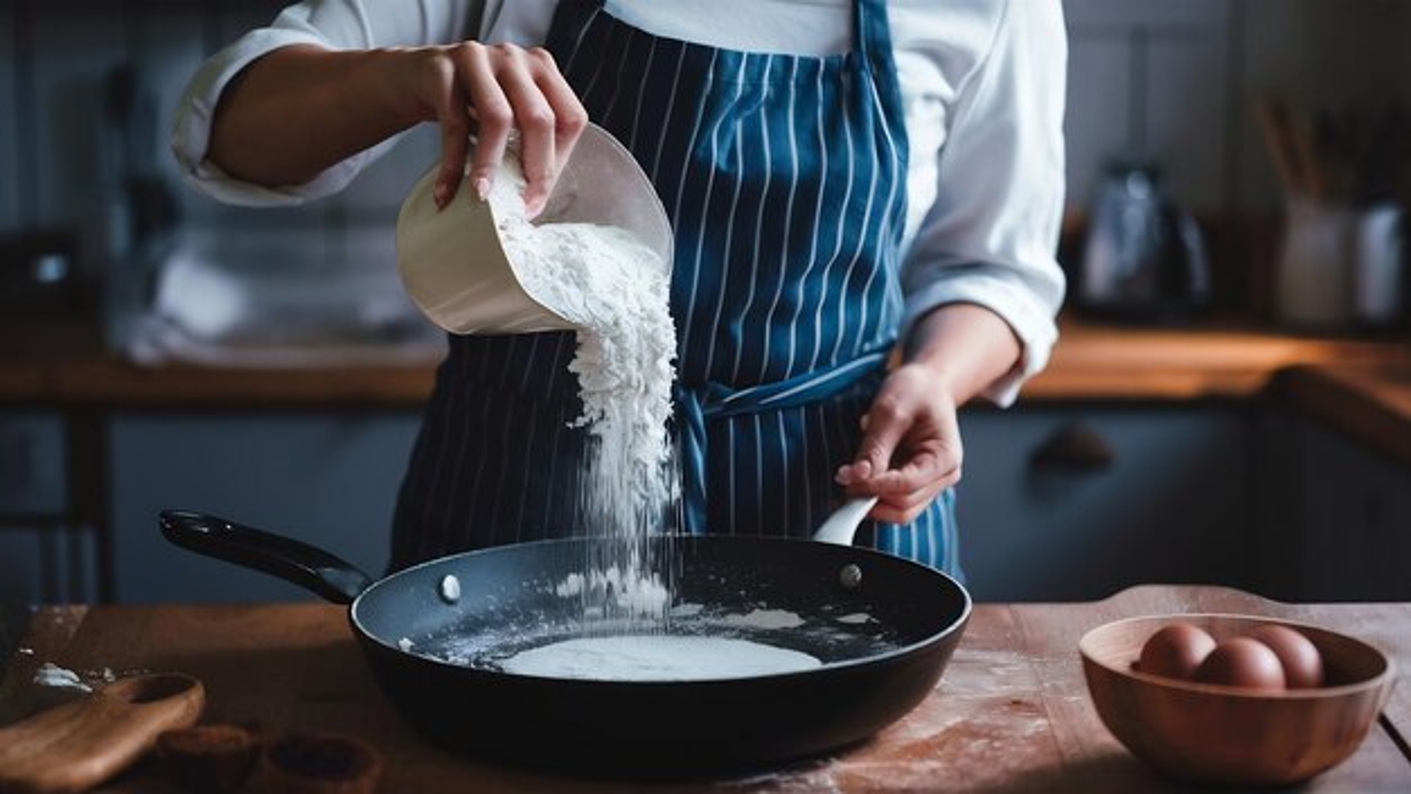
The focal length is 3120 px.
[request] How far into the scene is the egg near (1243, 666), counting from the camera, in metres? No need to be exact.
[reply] 1.5
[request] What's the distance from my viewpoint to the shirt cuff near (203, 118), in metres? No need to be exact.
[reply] 1.8
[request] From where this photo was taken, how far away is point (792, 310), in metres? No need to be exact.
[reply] 1.9
